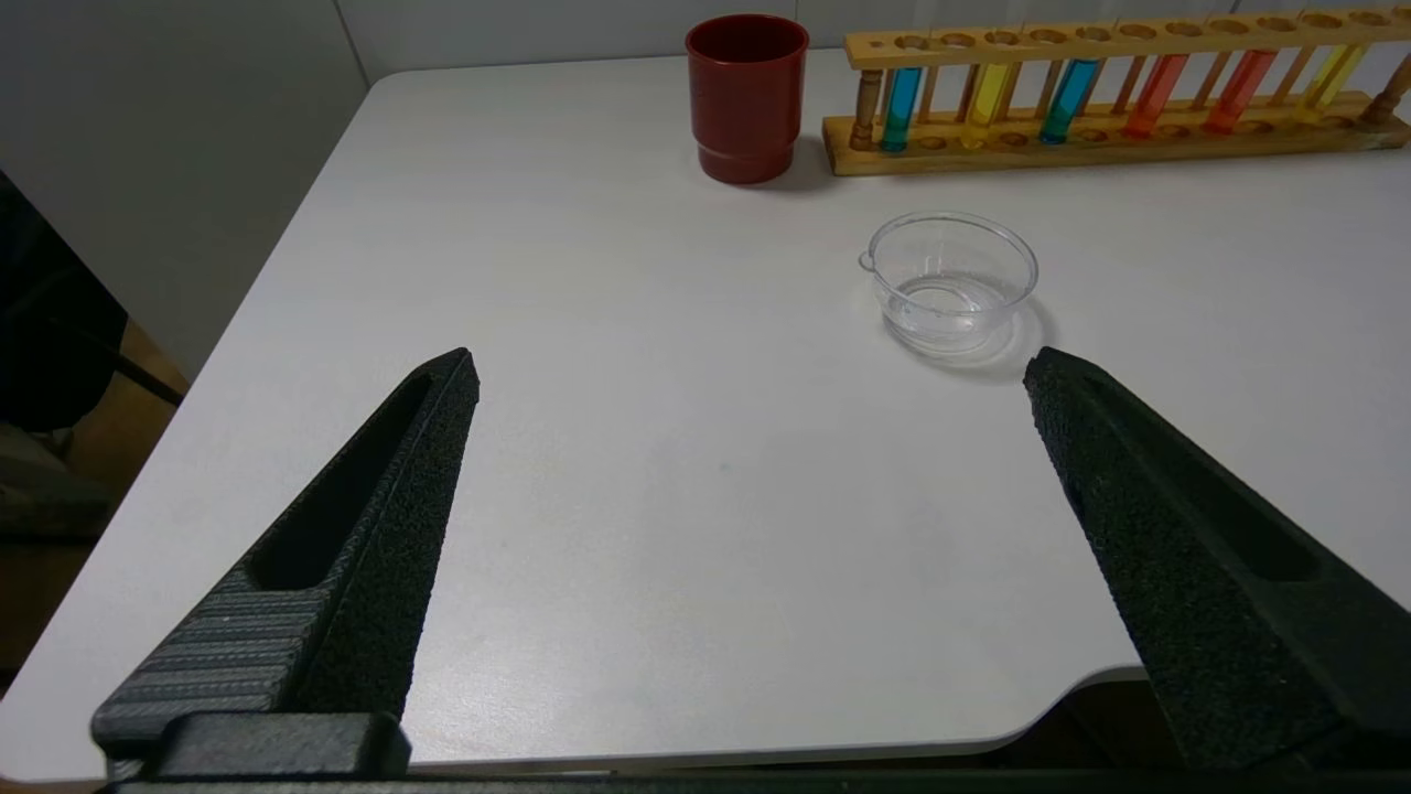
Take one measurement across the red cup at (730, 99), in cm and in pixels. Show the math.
True span ≈ 7.3 cm
Edge pixels: (691, 99), (800, 99)
Span in the image = 800 − 691 = 109 px
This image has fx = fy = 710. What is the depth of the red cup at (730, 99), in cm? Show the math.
Depth = focal length × true span ÷ span in the image = 710 × 7.3 ÷ 109 = 47.6 cm
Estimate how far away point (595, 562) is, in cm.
31.1
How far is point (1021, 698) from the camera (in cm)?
26.4
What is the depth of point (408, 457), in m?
0.094
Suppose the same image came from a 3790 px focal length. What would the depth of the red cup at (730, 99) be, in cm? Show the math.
Depth = focal length × true span ÷ span in the image = 3790 × 7.3 ÷ 109 = 253.8 cm
